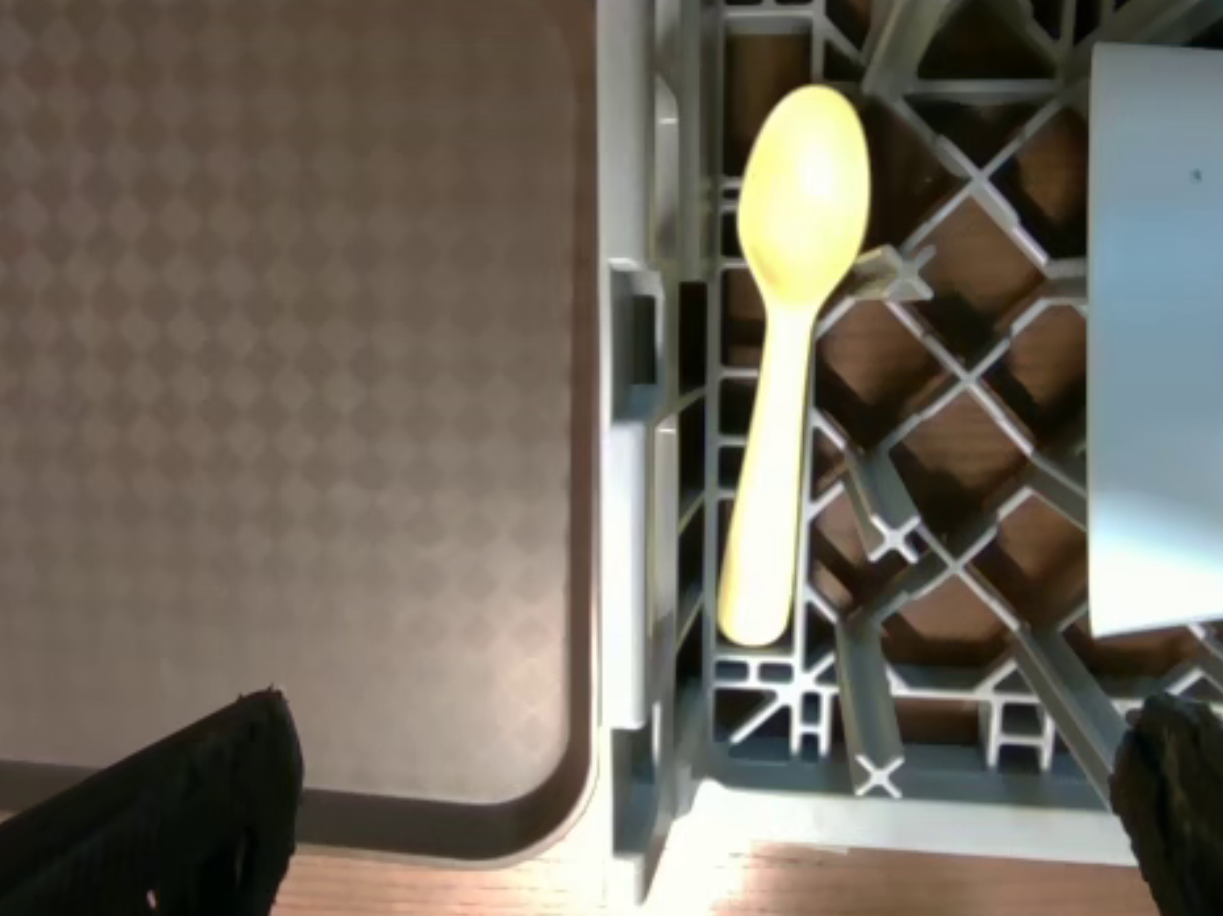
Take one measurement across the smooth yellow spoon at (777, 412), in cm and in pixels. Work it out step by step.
True size ≈ 15.3 cm
Opposite edges: (749, 643), (819, 87)
Size in the image = sqrt((819 - 749)^2 + (643 - 87)^2) = 560 px
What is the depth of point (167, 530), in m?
0.290
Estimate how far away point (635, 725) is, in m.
0.177
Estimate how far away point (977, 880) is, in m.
0.282
